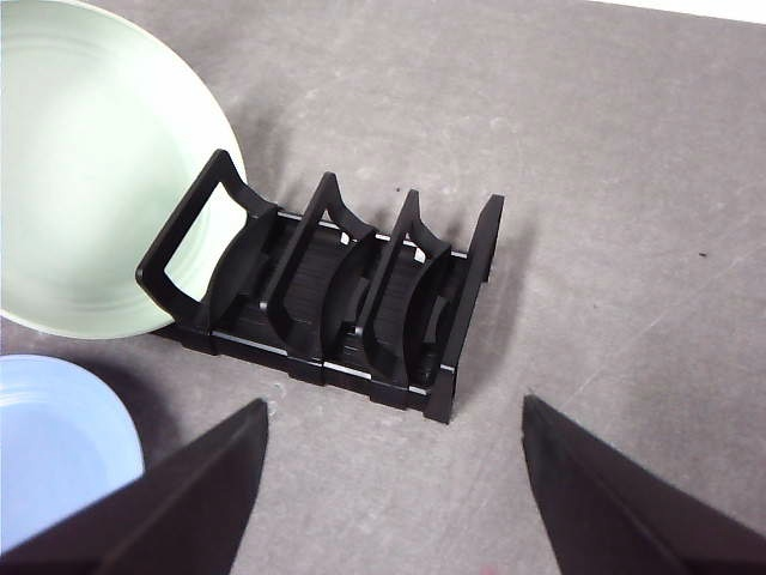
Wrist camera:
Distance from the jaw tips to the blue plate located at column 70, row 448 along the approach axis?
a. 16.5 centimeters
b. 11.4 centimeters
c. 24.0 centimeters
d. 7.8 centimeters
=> a
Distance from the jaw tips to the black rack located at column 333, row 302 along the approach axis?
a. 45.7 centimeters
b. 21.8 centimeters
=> b
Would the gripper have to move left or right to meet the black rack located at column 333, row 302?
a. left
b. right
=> a
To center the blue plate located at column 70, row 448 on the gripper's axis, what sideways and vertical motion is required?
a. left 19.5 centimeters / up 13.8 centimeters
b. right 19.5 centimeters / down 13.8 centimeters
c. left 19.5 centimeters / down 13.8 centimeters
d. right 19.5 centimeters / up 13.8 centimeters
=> c
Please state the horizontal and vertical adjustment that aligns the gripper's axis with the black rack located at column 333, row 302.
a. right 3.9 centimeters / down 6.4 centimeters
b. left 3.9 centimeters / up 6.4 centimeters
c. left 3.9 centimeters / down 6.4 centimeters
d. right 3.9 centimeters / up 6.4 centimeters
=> c
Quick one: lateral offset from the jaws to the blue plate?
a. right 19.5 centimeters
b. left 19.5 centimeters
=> b
